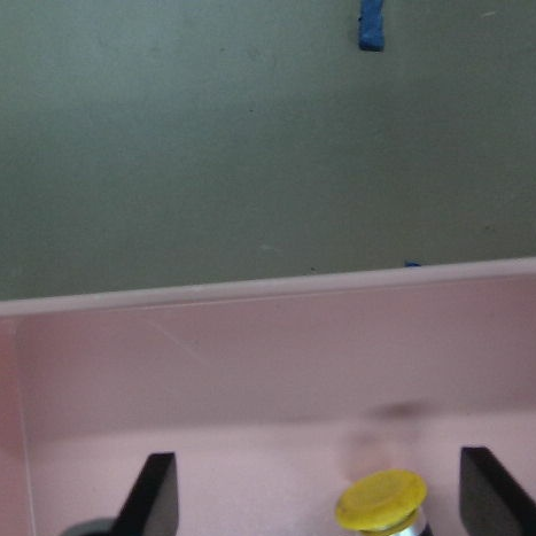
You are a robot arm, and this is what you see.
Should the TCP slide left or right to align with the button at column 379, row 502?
Right

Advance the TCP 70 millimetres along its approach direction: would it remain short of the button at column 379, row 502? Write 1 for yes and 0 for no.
0

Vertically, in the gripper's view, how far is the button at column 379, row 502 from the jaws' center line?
Down 35 millimetres

